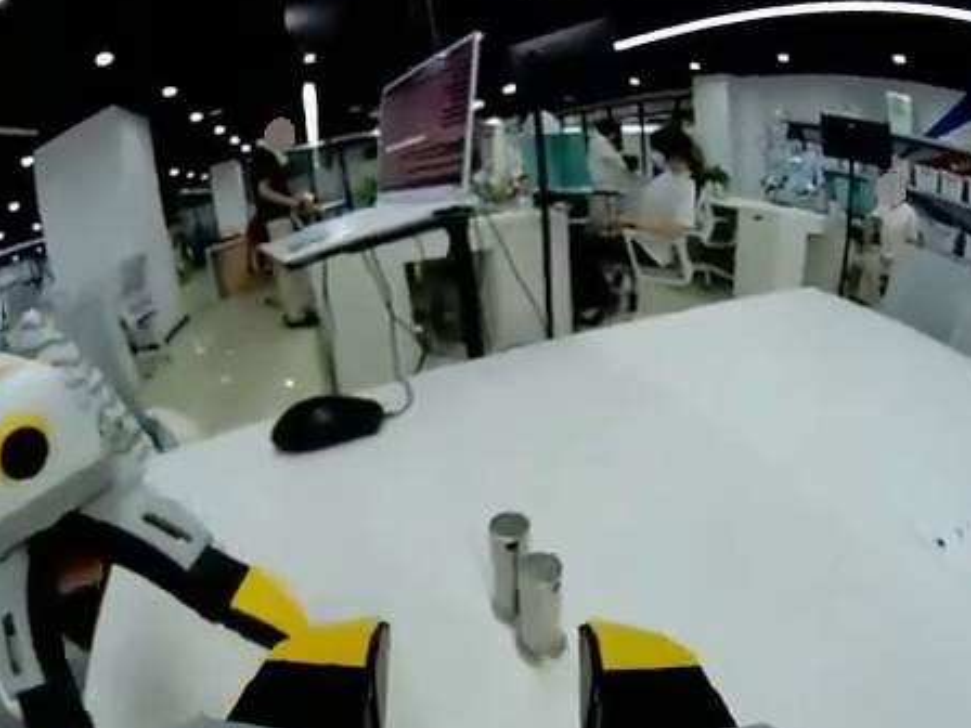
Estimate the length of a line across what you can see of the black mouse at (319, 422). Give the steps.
True size ≈ 10.8 cm
Endpoints: (272, 436), (381, 405)
Apparent size = √((381 - 272)² + (436 - 405)²) = 113 px
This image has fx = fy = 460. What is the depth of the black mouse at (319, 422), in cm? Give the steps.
Depth = focal length · true size / apparent size = 460 · 10.8 / 113 = 44.0 cm
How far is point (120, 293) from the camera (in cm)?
277.9
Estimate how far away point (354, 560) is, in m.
0.285
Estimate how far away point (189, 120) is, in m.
3.693
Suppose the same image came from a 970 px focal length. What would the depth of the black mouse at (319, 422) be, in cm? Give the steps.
Depth = focal length · true size / apparent size = 970 · 10.8 / 113 = 92.7 cm
